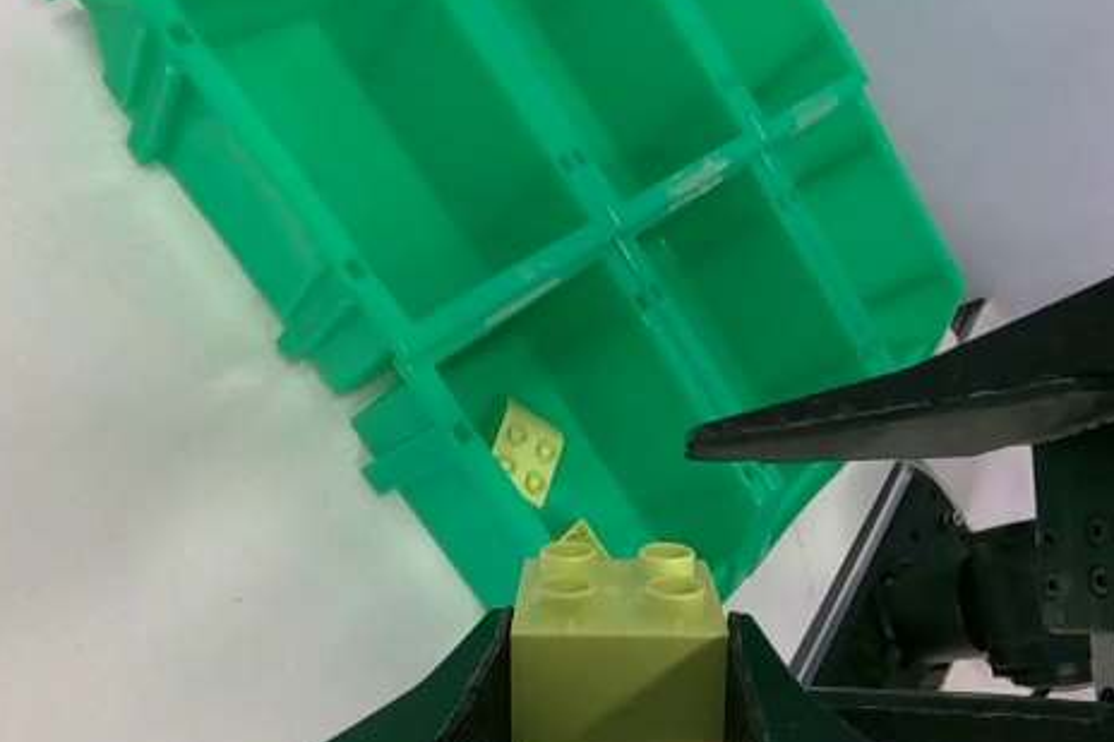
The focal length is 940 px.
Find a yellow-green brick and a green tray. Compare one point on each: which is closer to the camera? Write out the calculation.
Yellow-green brick: pixel (620, 642), depth ≈ 13.1 cm
Green tray: pixel (572, 174), depth ≈ 38.0 cm
Depths: 13.1 < 38.0
Closer: yellow-green brick
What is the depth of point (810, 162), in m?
0.537
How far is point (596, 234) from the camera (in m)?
0.381
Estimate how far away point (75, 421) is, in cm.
32.4
